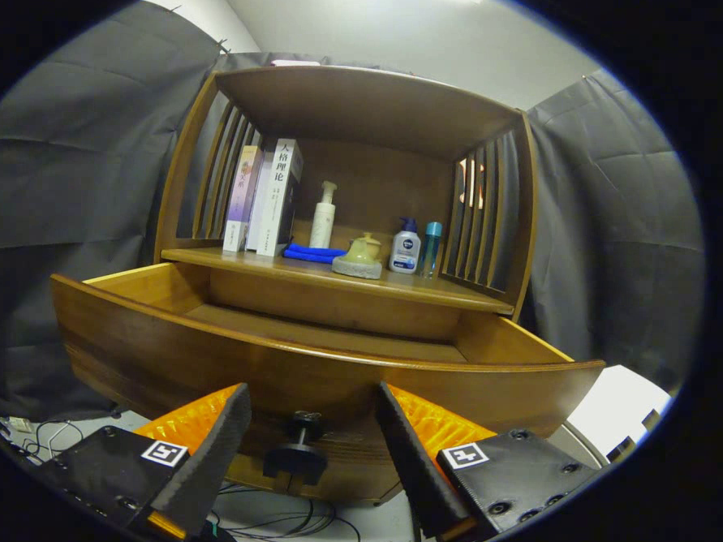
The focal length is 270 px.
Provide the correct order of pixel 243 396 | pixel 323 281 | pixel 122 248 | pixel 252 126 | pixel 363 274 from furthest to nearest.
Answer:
pixel 122 248 > pixel 252 126 > pixel 363 274 > pixel 323 281 > pixel 243 396

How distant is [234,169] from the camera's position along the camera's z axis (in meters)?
0.470

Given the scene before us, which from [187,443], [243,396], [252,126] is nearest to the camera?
[187,443]

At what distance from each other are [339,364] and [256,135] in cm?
68.8

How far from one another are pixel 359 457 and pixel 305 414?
0.063 m

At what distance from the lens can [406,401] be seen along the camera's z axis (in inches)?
4.81

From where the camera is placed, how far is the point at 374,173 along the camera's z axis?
2.135ft

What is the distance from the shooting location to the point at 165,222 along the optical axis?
0.298 meters

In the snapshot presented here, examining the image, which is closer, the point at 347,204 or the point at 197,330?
the point at 197,330

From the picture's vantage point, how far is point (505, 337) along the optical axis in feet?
1.047

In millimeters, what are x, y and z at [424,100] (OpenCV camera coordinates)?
(128, -349, 371)

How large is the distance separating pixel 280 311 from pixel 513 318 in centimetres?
38.9

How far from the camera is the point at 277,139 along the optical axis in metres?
0.613

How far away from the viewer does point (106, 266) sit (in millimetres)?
536

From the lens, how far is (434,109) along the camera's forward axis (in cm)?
39.6

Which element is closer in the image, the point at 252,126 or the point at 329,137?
the point at 252,126

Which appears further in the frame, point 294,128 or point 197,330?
point 294,128

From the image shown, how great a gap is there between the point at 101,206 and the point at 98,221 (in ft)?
0.192

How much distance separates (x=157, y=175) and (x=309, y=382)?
0.961m

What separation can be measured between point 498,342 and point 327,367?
295 mm

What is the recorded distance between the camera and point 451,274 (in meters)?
0.618

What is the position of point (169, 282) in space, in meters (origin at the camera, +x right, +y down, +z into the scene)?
(-0.267, 0.015, 0.302)

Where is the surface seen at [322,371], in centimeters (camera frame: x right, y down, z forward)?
(-2.1, 6.5, 14.0)
